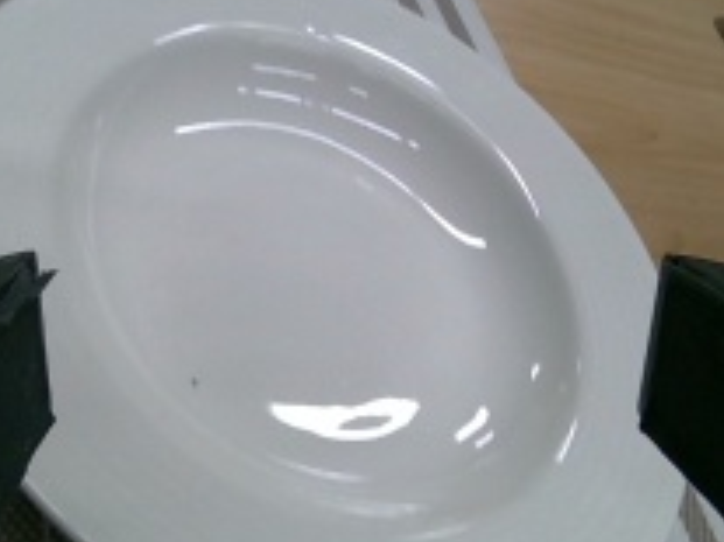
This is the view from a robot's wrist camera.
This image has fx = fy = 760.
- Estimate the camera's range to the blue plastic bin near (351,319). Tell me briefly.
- I can't tell, because I don't see any blue plastic bin.
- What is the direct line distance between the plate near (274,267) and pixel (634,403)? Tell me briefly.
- approx 105 millimetres
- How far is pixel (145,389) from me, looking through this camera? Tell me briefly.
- Close to 167 millimetres.
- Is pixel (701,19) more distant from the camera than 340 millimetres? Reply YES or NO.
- YES
